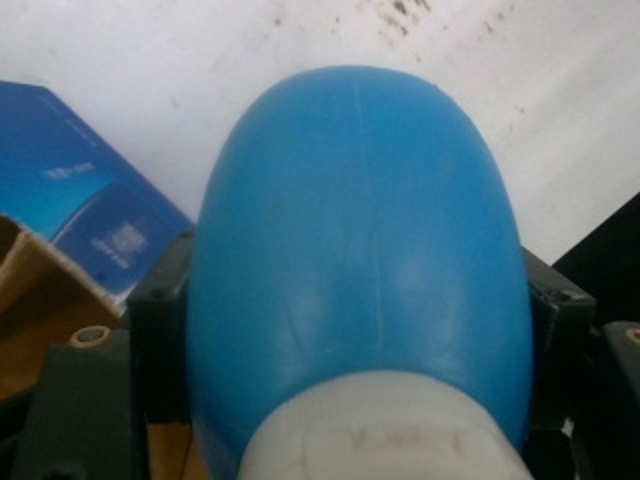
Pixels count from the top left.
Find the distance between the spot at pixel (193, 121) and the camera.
31.7 cm
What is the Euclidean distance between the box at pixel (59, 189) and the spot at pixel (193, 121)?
12.6 cm
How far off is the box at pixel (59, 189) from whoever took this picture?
21.5 cm
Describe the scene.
A rounded blue plastic container with a whitish cap sits between the black jaws of a gripper. To the left is a blue printed cardboard piece beside a brown cardboard opening. The surface behind is whitish with some dark specks and smudges.
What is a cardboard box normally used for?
It is normally used to package, store or carry items.
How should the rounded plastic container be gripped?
Grip it evenly on both sides, firmly enough that its smooth surface doesn't slip but without squeezing it hard.
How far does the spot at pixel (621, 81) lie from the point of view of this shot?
33.6 cm
